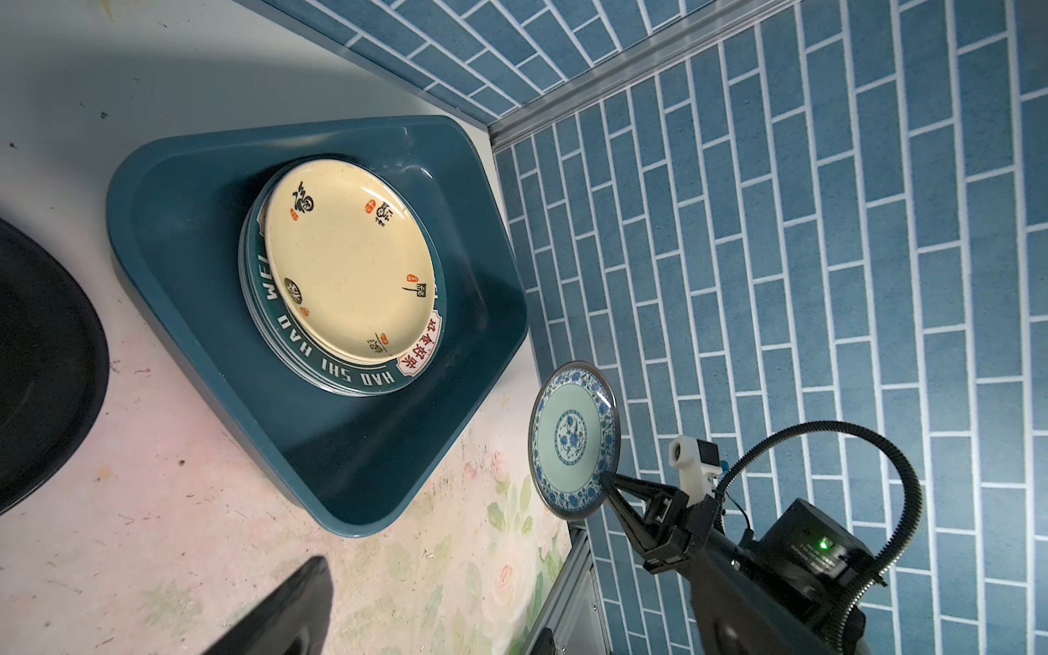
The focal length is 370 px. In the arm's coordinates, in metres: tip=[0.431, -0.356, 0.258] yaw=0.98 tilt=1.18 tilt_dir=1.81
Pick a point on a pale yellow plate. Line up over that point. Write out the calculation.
Pale yellow plate: pixel (351, 272)
Going straight down, the gripper lands at: (151, 519)
Gap right in the picture ≈ 0.079 m
Gap up in the picture ≈ 0.173 m
Picture right, in the arm's axes = (cos(yaw), sin(yaw)) = (cos(0.98), sin(0.98)) = (0.557, 0.830)
Picture up, in the arm's axes = (-sin(yaw), cos(yaw)) = (-0.830, 0.557)
Move = gap right * picture right + gap up * picture up = 0.079 * (0.557, 0.830) + 0.173 * (-0.830, 0.557) = (-0.100, 0.162) m
New position = tip + move = (0.431, -0.356) + (-0.100, 0.162) = (0.331, -0.194) m
Length of the move = sqrt((-0.100)^2 + 0.162^2) = 0.190 m
Lined up already (within 0.02 m)? 0.190 >= 0.02, so no
